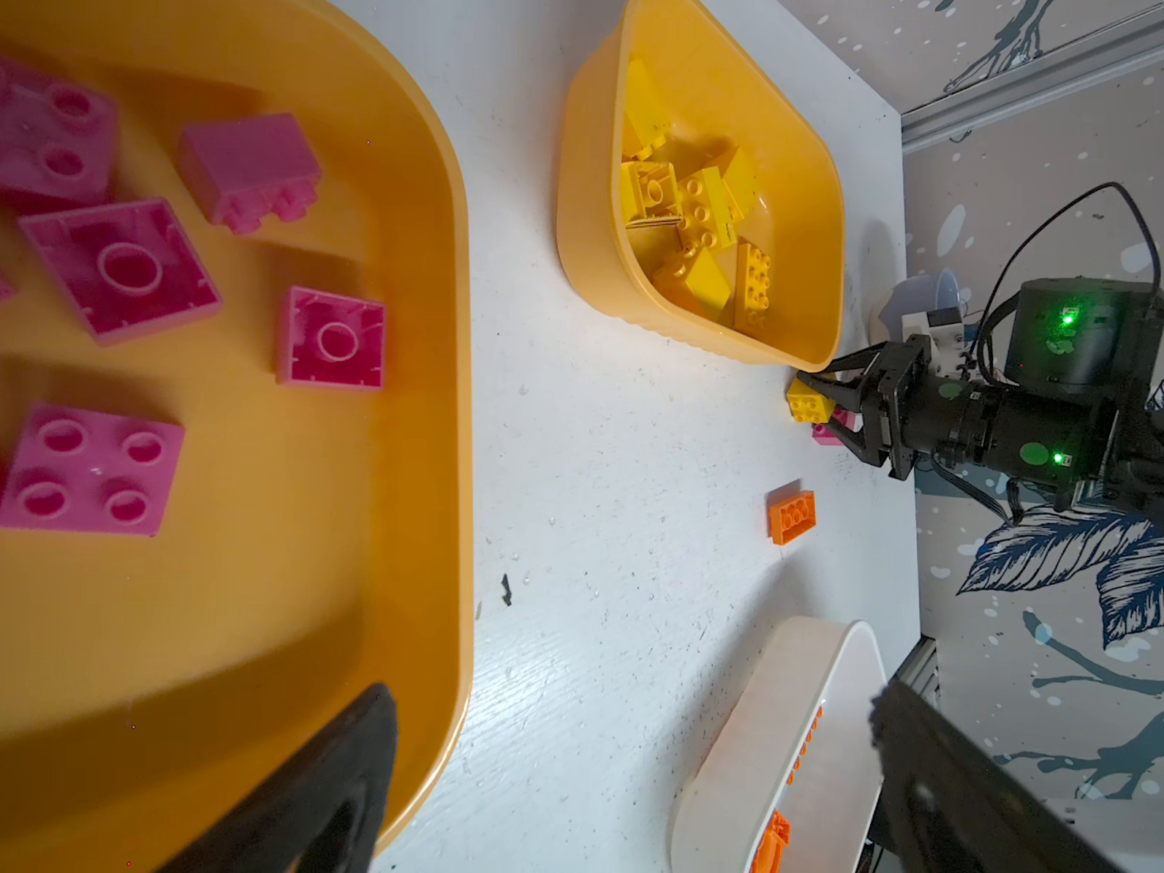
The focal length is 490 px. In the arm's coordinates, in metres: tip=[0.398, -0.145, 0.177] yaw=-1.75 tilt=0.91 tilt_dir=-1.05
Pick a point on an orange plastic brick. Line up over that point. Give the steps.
Orange plastic brick: pixel (790, 515)
Where the gripper would land: (364, 575)
Gap right in the picture ≈ 0.344 m
Gap up in the picture ≈ -0.002 m
Picture right, in the arm's axes = (cos(yaw), sin(yaw)) = (cos(-1.75), sin(-1.75)) = (-0.178, -0.984)
Picture up, in the arm's axes = (-sin(yaw), cos(yaw)) = (0.984, -0.178)
Move = gap right × picture right + gap up × picture up = 0.344 × (-0.178, -0.984) + (-0.002) × (0.984, -0.178) = (-0.063, -0.338) m
Target = tip + move = (0.398, -0.145) + (-0.063, -0.338) = (0.335, -0.483) m
Distance to move = √((-0.063)² + (-0.338)²) = 0.344 m
Lined up to begin with (within 0.02 m)? 0.344 ≥ 0.02, so no
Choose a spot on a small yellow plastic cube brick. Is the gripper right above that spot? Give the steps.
Small yellow plastic cube brick: pixel (648, 125)
Where the gripper would land: (364, 575)
Gap right in the picture ≈ 0.129 m
Gap up in the picture ≈ 0.223 m
Picture right, in the arm's axes = (cos(yaw), sin(yaw)) = (cos(-1.75), sin(-1.75)) = (-0.178, -0.984)
Picture up, in the arm's axes = (-sin(yaw), cos(yaw)) = (0.984, -0.178)
Move = gap right × picture right + gap up × picture up = 0.129 × (-0.178, -0.984) + 0.223 × (0.984, -0.178) = (0.196, -0.167) m
Target = tip + move = (0.398, -0.145) + (0.196, -0.167) = (0.594, -0.312) m
Distance to move = √(0.196² + (-0.167)²) = 0.257 m
Lined up (within 0.02 m)? 0.257 ≥ 0.02, so no
